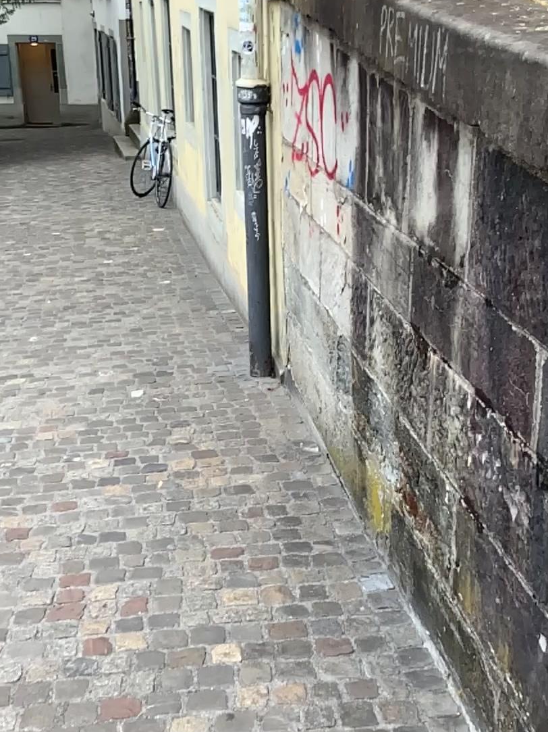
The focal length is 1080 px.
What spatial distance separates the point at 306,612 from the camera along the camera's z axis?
3.02 meters

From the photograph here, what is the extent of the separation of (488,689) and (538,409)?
0.72 meters

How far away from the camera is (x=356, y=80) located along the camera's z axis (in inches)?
129

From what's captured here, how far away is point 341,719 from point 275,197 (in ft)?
8.79

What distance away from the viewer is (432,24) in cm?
224

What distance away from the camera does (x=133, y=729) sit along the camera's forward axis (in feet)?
8.28

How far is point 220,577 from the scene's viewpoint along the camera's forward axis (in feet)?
10.7

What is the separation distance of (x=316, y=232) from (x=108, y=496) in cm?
126

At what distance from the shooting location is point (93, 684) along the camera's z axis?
107 inches

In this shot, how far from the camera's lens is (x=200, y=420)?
15.2 ft

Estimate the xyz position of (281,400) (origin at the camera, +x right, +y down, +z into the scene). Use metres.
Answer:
(0.03, 0.15, 4.85)

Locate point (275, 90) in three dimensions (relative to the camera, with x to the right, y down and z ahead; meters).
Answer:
(0.01, -1.13, 4.51)

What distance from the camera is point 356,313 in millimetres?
3436

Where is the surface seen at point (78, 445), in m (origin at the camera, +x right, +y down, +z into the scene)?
(-0.80, 0.33, 4.39)

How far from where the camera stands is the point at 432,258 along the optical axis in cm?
254
